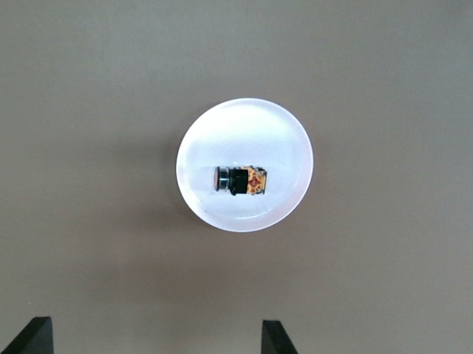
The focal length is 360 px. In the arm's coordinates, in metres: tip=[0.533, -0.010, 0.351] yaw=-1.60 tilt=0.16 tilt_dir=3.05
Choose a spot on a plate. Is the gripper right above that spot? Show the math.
Plate: pixel (248, 132)
Going straight down, the gripper lands at: (175, 175)
Gap right in the image ≈ 0.099 m
Gap up in the image ≈ 0.056 m
Image right, in the arm's axes = (cos(yaw), sin(yaw)) = (cos(-1.60), sin(-1.60)) = (-0.029, -1.000)
Image up, in the arm's axes = (-sin(yaw), cos(yaw)) = (1.000, -0.029)
Move = gap right * image right + gap up * image up = 0.099 * (-0.029, -1.000) + 0.056 * (1.000, -0.029) = (0.053, -0.101) m
Target = tip + move = (0.533, -0.010) + (0.053, -0.101) = (0.586, -0.111) m
Length of the move = sqrt(0.053^2 + (-0.101)^2) = 0.114 m
Lined up (within 0.02 m)? 0.114 >= 0.02, so no
